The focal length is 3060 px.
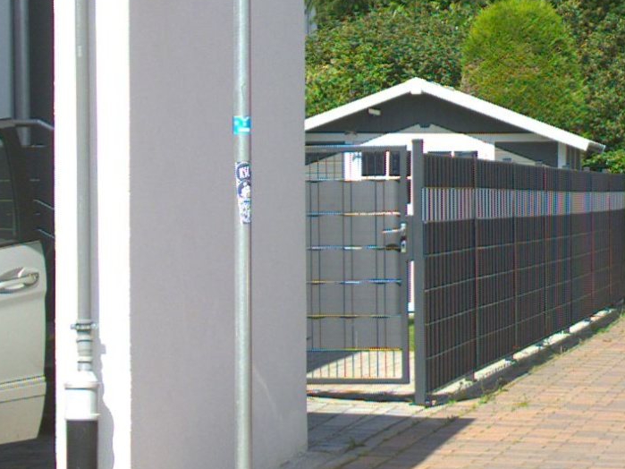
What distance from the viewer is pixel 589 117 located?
3643cm

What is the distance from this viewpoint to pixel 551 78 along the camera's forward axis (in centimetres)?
3637

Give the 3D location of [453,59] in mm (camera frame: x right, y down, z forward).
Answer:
(1786, -2189, 38565)

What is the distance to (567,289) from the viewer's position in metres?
25.2

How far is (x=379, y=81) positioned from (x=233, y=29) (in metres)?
26.2

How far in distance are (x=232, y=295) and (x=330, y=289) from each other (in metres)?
2.55

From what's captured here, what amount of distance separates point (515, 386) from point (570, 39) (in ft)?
55.0

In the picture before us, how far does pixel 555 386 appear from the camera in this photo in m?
20.2

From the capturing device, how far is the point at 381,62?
3885cm

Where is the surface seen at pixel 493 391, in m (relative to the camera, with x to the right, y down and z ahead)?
(1.14, 0.99, 19.34)

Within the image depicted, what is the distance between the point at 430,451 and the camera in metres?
15.1

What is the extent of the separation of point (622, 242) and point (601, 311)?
287 cm

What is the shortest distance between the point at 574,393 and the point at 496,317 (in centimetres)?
82

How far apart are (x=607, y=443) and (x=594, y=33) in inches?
992

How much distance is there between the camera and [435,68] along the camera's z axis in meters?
38.4

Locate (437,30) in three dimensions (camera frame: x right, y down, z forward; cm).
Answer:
(162, -262, 3963)

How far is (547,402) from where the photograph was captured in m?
18.7

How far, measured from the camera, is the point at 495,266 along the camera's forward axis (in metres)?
20.2
